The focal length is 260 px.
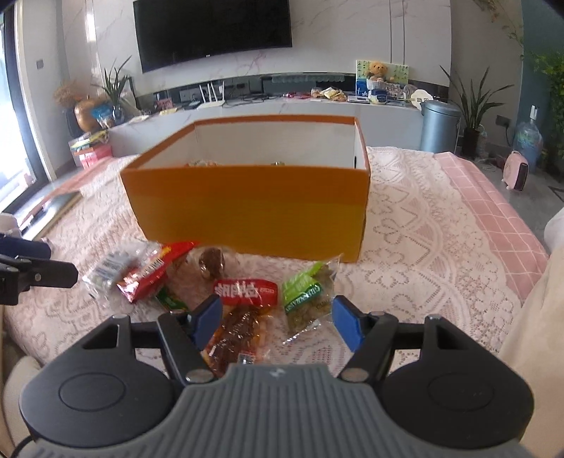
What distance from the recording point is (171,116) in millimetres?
1677

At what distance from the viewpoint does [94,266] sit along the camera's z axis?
296mm

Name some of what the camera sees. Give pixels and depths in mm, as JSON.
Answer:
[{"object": "large red snack bag", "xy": [148, 271], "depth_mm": 229}, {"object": "green packet", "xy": [306, 296], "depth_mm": 217}, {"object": "TV console", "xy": [282, 105], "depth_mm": 1564}, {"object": "red-and-brown packet", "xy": [243, 310], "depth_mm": 248}, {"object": "open orange box", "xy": [246, 208], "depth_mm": 275}]

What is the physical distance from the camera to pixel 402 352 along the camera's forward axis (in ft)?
0.670

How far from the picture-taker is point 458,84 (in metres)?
1.384

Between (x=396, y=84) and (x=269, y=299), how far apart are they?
1.857 m

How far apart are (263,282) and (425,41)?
2.025 m

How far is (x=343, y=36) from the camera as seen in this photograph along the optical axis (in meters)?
1.376

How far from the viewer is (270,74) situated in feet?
5.416

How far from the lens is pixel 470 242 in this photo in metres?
0.304

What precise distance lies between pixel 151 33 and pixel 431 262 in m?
2.227

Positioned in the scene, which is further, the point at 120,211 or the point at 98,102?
the point at 98,102

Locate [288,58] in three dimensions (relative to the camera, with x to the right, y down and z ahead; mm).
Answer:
(69, -1252, 1543)

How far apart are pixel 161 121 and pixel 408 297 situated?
1.997m

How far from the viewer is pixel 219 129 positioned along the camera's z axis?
43.6 centimetres

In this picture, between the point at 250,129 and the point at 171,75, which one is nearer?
the point at 250,129

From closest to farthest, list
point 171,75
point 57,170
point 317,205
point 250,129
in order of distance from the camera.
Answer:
1. point 317,205
2. point 250,129
3. point 171,75
4. point 57,170

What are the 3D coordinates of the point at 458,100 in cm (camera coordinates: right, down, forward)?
(136.3, -104.5, 146.8)
